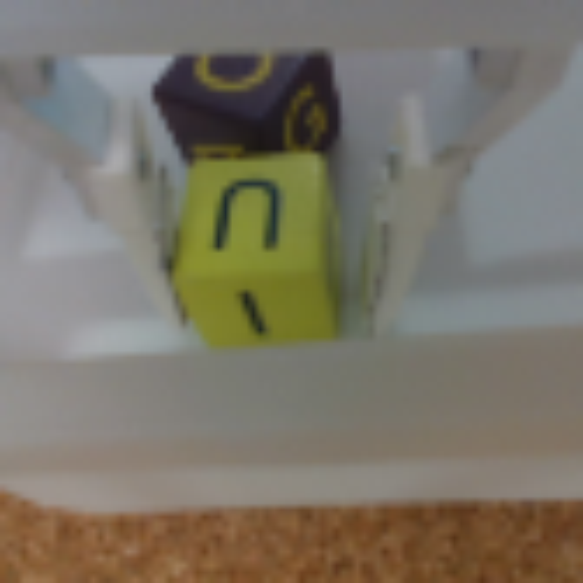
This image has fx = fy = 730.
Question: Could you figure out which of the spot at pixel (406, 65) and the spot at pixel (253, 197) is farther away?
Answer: The spot at pixel (406, 65).

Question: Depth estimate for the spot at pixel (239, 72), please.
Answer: 18.9 cm.

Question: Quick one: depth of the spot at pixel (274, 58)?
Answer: 18.9 cm.

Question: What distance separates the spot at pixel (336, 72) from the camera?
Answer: 23.7 cm.

